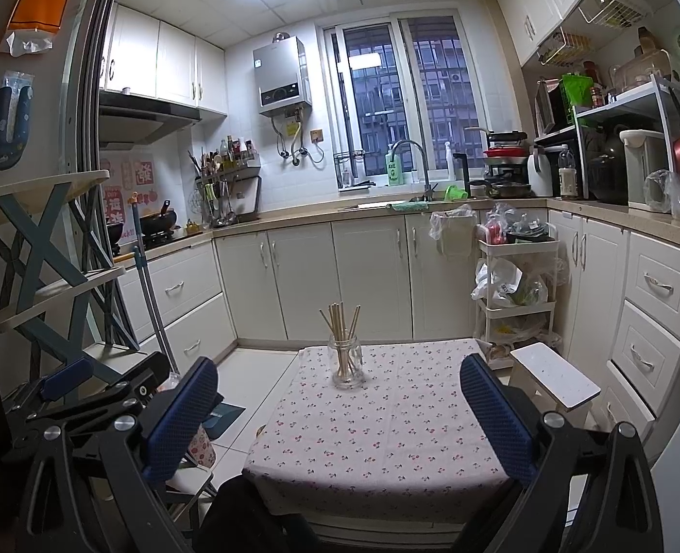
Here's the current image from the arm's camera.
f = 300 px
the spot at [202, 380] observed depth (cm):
10.2
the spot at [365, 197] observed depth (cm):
199.0
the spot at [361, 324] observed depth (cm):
165.7
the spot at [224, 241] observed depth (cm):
171.7
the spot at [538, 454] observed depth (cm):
6.3
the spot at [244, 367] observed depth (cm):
167.2
